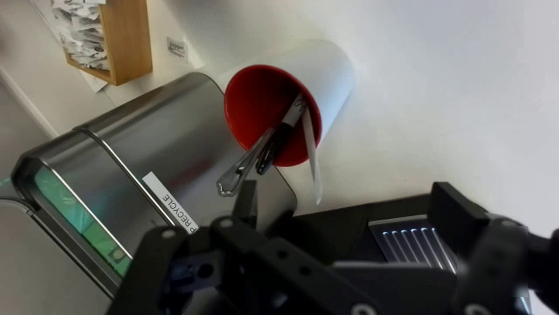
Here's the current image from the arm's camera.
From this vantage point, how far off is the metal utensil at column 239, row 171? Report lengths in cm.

Depth: 27.2 cm.

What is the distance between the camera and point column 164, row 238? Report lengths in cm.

Roughly 10.4 cm.

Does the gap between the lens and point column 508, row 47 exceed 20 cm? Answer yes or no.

yes

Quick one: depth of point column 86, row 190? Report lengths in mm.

Its depth is about 266 mm.

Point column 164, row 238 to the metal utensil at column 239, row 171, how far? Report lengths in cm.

Around 16.9 cm.

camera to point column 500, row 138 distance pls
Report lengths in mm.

289 mm.

